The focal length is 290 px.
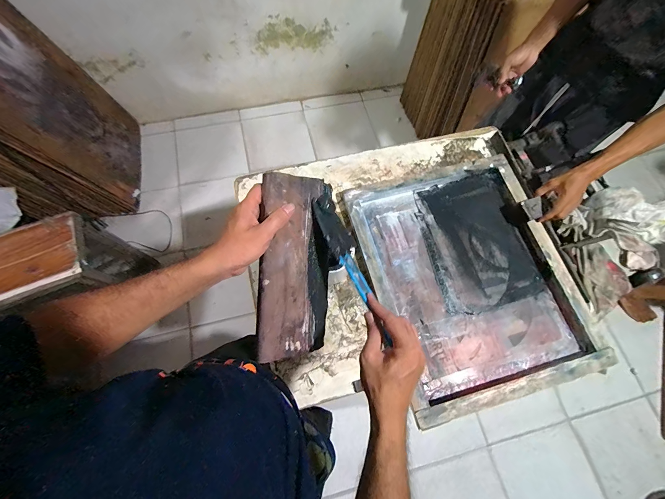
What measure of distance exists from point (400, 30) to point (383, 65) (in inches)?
7.81

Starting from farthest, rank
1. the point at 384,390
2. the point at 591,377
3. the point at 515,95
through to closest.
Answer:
the point at 591,377, the point at 515,95, the point at 384,390

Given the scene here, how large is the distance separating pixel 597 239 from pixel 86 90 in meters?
2.116

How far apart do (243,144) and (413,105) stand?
1095 mm

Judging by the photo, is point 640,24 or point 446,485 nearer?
point 640,24

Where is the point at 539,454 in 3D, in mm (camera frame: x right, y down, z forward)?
(895, 882, 1237)

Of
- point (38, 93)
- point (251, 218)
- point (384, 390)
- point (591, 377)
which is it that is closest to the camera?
point (384, 390)

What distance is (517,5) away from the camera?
108.3cm

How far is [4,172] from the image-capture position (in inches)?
44.55

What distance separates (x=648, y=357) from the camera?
1.397 metres

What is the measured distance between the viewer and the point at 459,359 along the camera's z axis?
0.662 metres

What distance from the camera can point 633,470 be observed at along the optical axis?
1.222 m

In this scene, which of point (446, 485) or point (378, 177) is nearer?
point (378, 177)

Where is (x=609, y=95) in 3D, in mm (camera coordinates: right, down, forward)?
(712, -395, 737)

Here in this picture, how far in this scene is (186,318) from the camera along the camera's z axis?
1.400 m

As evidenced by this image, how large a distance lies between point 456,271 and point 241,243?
56.5 cm

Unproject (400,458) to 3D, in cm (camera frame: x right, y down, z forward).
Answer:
(7.6, 23.3, 32.0)

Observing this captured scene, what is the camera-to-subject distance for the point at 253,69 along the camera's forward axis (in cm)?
163.3

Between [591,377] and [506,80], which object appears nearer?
[506,80]

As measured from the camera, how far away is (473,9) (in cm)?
119.1

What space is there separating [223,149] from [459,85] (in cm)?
136.2

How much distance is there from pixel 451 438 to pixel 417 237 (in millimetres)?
1017

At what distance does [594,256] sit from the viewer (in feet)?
2.413
